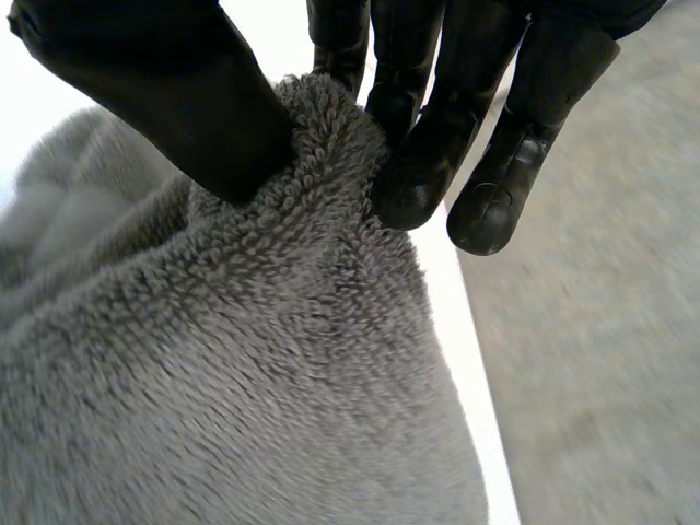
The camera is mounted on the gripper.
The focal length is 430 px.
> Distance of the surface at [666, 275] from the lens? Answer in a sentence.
The camera is separated from the surface at [666, 275] by 0.550 metres.
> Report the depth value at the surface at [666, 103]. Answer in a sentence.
The surface at [666, 103] has a depth from the camera of 0.635 metres.
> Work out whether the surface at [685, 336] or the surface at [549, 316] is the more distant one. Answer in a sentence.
Between the surface at [549, 316] and the surface at [685, 336], the one that lies farther from the camera is the surface at [549, 316].
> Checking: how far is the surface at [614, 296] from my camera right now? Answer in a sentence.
The estimated depth of the surface at [614, 296] from the camera is 0.577 metres.
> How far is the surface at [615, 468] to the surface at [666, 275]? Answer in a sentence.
The distance separating the surface at [615, 468] and the surface at [666, 275] is roughly 0.251 metres.
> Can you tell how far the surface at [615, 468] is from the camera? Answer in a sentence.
Seen from the camera, the surface at [615, 468] lies at a depth of 0.505 metres.
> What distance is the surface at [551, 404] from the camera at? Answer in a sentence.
The surface at [551, 404] sits 0.573 metres from the camera.
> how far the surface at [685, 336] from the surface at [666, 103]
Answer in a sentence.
The 3D distance between the surface at [685, 336] and the surface at [666, 103] comes to 0.353 metres.
